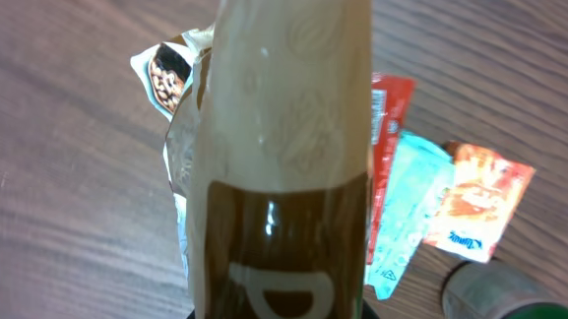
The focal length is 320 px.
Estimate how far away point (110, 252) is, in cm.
25.2
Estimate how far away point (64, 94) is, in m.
0.226
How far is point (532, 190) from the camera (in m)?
0.239
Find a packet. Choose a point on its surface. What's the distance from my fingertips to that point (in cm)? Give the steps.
Where the fingertips would meet: pixel (288, 291), depth ≈ 9.5 cm
Packet: pixel (492, 179), depth ≈ 21.3 cm
Ahead = object depth - fingertip depth = 21.3 - 9.5 = 11.8 cm
Right of the fingertips ≈ 13.7 cm
Down from the fingertips ≈ -3.1 cm
Straight-line distance = √(ahead² + right² + down²) = √(11.8² + 13.7² + (-3.1)²) = 18.3 cm
